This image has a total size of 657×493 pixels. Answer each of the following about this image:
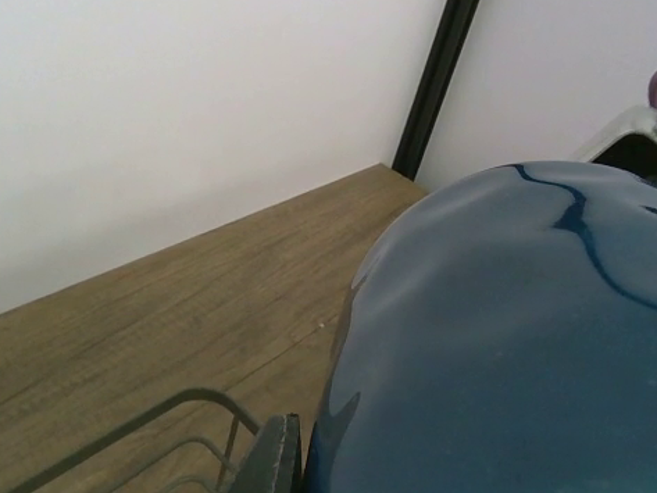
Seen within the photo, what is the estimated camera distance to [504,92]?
2.251 feet

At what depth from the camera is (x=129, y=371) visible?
41.9 cm

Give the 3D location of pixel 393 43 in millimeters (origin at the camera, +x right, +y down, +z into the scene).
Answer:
(76, -237, 638)

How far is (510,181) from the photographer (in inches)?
3.77

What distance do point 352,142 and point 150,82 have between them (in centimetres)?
31.6

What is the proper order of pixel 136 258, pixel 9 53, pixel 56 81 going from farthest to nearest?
pixel 136 258
pixel 56 81
pixel 9 53

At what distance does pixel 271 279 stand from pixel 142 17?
26.0 cm

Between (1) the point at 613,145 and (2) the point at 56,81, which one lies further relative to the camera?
(2) the point at 56,81

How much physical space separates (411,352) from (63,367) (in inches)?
16.06

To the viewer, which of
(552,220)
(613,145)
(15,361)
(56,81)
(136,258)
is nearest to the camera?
(552,220)

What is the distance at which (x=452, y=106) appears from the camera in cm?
74.2

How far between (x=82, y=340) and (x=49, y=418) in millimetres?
73

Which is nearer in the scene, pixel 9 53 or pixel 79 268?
pixel 9 53

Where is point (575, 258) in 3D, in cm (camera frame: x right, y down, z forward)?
(3.2, 0.2, 7.0)

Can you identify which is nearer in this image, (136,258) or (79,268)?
(79,268)

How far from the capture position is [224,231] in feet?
1.904

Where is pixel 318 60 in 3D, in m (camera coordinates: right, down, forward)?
(-0.010, -0.190, 0.556)

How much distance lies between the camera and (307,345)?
479 millimetres

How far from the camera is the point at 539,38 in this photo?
637 mm

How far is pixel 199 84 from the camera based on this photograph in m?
0.459

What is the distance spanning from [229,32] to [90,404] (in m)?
0.314

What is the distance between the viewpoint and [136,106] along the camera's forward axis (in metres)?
0.426
